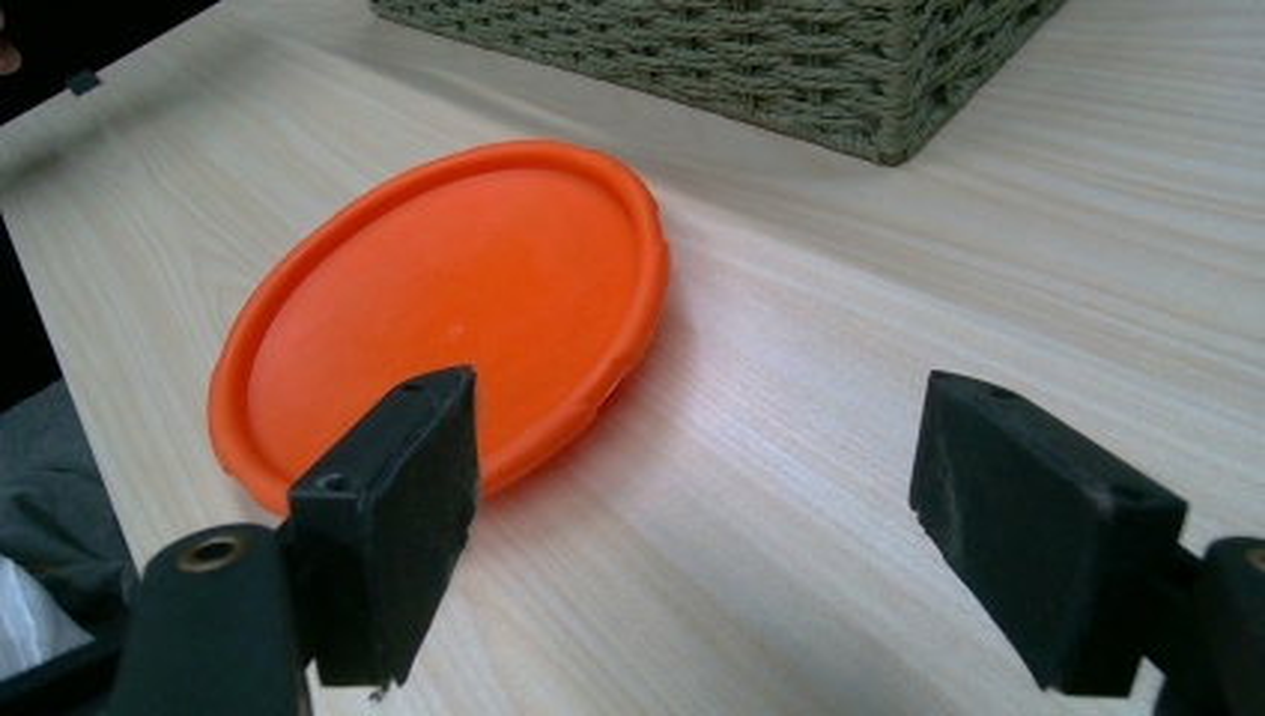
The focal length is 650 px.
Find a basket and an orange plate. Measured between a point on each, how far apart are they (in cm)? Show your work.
Basket: at (845, 73), depth ≈ 19.8 cm
Orange plate: at (490, 264), depth ≈ 22.4 cm
Offset across the image ≈ 12.7 cm
Depth offset = 22.4 − 19.8 = 2.6 cm
Straight-line distance = √(offset across the image² + depth offset²) = √(12.7² + 2.6²) = 13.0 cm
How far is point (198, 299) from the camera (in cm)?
27.5
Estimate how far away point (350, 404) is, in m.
0.20
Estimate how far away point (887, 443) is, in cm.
15.4
